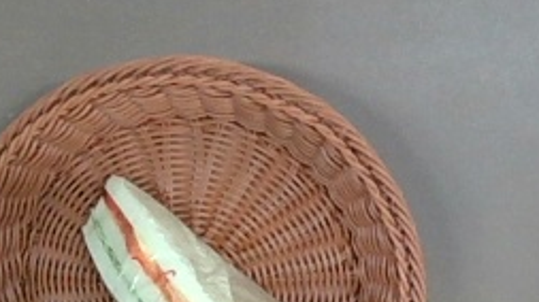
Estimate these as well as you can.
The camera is 54.0 centimetres above the tabletop.
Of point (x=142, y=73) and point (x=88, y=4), point (x=88, y=4) is lower.
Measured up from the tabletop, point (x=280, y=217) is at 1.7 centimetres.
